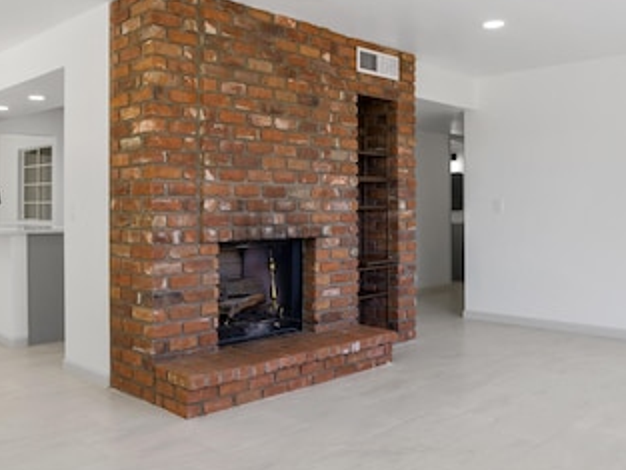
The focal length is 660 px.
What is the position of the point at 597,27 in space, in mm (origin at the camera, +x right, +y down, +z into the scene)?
(1943, -1466, 4959)

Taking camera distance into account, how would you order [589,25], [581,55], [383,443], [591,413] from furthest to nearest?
[581,55] → [589,25] → [591,413] → [383,443]

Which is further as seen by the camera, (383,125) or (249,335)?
(383,125)

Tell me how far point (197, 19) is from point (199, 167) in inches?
34.1

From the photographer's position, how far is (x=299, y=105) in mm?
4439

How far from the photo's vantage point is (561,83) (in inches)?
247

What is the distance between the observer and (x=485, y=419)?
12.2 ft

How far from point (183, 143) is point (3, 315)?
2.57 meters

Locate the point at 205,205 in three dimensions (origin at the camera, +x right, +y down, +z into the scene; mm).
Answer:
(-640, -177, 3808)

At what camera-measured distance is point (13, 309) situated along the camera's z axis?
4971mm

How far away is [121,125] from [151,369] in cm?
142

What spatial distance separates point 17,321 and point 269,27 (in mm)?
3010

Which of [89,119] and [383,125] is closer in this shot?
[89,119]

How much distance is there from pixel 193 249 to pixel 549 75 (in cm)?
410

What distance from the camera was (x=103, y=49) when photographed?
153 inches

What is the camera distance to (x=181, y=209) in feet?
12.1

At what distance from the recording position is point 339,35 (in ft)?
15.7

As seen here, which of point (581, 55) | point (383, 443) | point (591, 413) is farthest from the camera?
point (581, 55)

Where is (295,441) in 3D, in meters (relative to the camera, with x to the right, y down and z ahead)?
(-0.10, 0.98, 3.22)

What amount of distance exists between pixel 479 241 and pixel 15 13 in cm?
480

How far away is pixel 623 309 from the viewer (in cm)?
605

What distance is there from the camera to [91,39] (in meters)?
3.99

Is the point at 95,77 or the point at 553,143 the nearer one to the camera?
the point at 95,77
